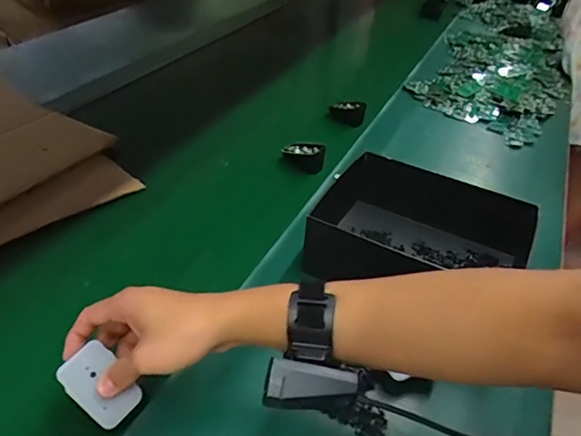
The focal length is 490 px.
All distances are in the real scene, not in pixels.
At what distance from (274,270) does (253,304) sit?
0.815ft

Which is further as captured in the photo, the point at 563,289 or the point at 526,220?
the point at 526,220

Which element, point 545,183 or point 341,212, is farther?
point 545,183

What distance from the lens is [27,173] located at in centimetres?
74.7

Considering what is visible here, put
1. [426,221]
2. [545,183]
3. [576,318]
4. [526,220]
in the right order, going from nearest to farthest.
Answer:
[576,318]
[526,220]
[426,221]
[545,183]

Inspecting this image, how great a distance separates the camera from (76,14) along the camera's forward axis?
2100 mm

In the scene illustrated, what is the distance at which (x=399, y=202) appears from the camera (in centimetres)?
70.0

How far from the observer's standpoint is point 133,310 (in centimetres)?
39.7

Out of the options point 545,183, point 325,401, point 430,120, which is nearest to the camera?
point 325,401

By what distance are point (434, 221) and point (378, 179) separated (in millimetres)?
97

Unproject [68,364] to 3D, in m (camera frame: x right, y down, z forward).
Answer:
(-0.183, 0.121, 0.408)

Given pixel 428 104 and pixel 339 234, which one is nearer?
pixel 339 234

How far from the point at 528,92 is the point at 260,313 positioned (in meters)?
0.979

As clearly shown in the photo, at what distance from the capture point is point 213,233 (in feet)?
6.532

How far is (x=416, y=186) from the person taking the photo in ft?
2.197

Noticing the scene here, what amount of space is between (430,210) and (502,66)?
0.701 metres

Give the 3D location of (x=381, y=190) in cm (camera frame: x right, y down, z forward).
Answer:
(12.8, -4.0, 70.0)

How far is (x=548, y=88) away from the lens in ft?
3.768

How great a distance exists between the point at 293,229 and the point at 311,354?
8.97 inches

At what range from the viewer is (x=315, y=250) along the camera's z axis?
577mm

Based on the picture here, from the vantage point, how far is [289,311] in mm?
379

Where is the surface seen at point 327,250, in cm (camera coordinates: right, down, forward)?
(4.3, 3.7, 56.7)

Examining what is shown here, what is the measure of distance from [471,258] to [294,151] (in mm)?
332
